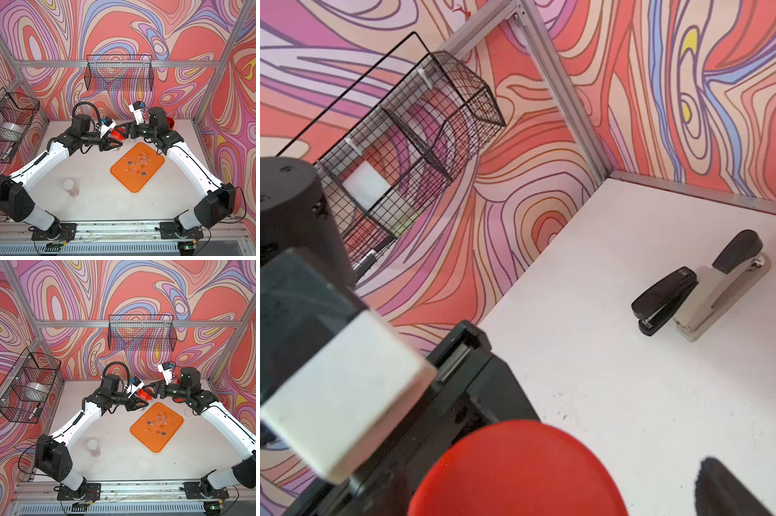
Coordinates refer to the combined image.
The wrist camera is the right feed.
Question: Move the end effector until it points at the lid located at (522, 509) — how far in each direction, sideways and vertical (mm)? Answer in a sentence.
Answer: To aim the arm at the lid located at (522, 509), jog it 10 mm left and 7 mm down.

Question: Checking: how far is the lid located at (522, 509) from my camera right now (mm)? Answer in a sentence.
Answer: From where the picture was taken, the lid located at (522, 509) is about 96 mm away.

